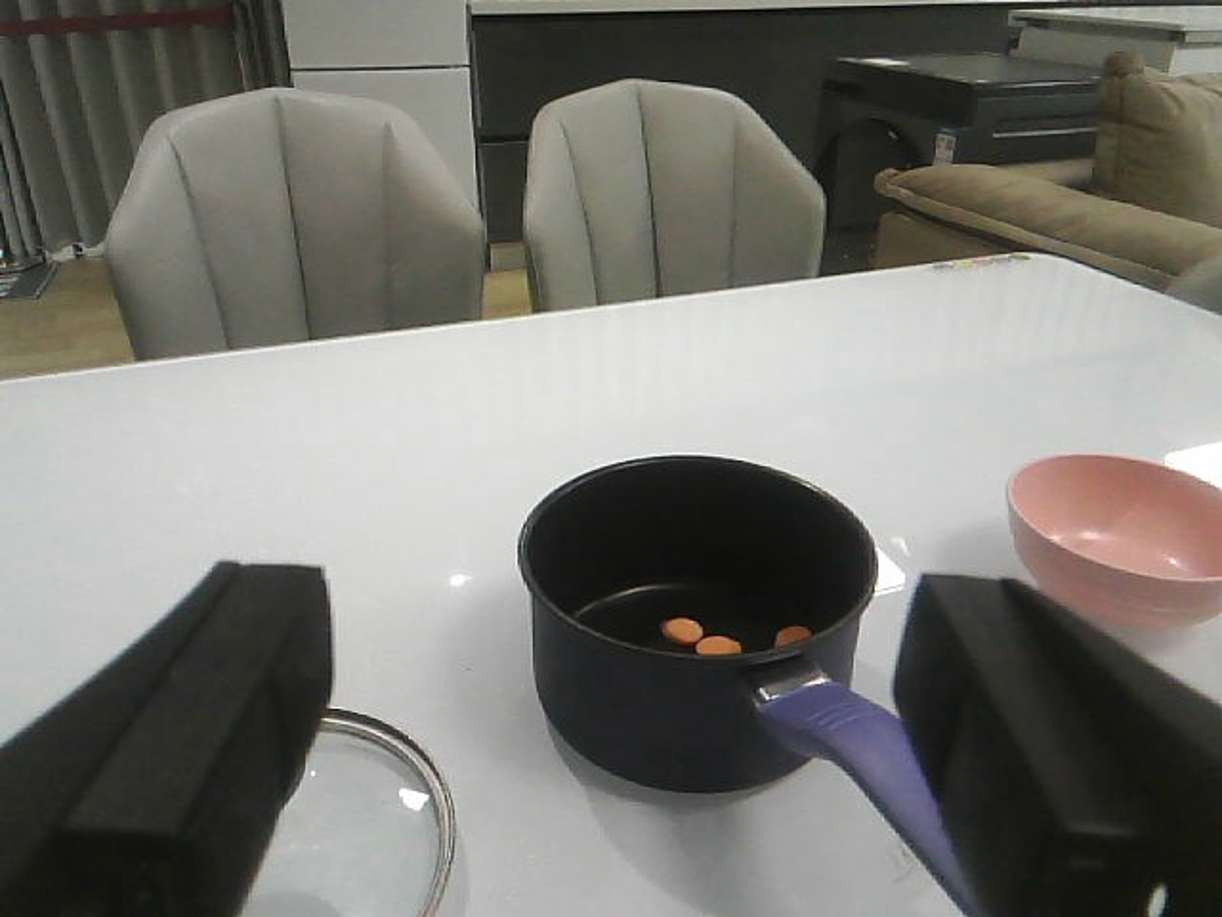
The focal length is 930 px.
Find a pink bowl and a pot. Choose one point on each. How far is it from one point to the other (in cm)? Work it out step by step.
Pink bowl: pixel (1117, 535), depth ≈ 57.7 cm
Pot: pixel (732, 545), depth ≈ 52.7 cm
Offset across the image ≈ 24.2 cm
Depth offset = 57.7 - 52.7 = 5.0 cm
Straight-line distance = √(offset across the image² + depth offset²) = √(24.2² + 5.0²) = 24.7 cm
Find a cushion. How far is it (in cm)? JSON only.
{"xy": [1177, 123], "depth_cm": 174.9}
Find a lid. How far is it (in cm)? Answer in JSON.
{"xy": [363, 841], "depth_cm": 40.4}
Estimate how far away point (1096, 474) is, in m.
0.58
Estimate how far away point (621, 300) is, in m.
1.48
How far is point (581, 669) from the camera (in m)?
0.41
